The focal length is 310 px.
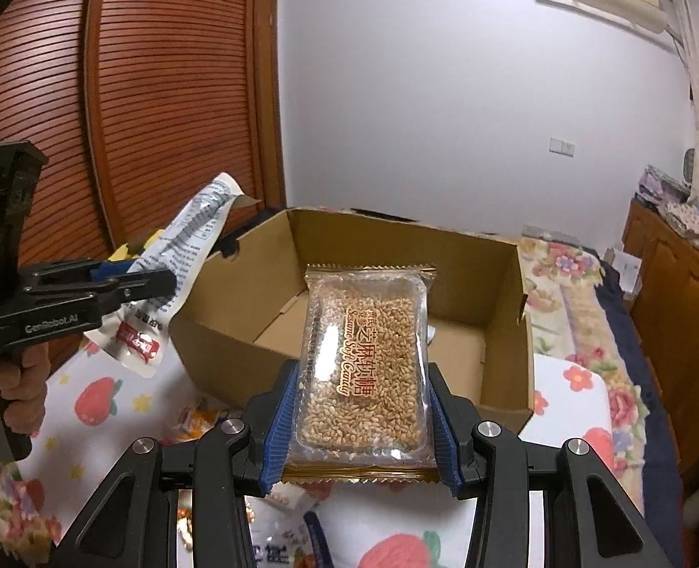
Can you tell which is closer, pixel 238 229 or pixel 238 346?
pixel 238 346

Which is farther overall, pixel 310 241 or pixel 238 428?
pixel 310 241

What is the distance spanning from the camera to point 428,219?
2.071 m

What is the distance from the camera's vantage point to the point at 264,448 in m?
0.068

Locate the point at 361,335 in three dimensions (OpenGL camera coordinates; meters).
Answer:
(0.004, -0.019, -0.115)

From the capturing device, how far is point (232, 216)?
114.0 cm

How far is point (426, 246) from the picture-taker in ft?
1.174

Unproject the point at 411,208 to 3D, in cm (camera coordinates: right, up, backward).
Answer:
(42.5, 52.5, -208.4)

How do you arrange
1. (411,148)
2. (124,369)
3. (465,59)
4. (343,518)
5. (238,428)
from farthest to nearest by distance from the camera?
(411,148), (465,59), (124,369), (343,518), (238,428)

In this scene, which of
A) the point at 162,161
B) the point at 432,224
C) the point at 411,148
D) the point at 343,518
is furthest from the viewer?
the point at 432,224

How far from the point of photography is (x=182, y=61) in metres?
0.701

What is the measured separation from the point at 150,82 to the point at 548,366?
1.130 metres

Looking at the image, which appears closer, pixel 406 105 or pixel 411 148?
pixel 406 105

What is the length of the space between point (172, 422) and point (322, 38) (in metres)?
2.261

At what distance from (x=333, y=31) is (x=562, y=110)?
154.6cm

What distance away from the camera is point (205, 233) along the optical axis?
0.712 ft

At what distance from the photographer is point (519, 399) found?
162mm

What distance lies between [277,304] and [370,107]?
1.842 m

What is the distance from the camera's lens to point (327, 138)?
2030 mm

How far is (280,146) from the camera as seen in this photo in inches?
84.66

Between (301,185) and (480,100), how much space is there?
4.762 feet

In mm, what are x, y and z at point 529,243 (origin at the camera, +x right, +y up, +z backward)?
(743, 171, -1126)

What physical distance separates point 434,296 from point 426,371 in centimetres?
29.4
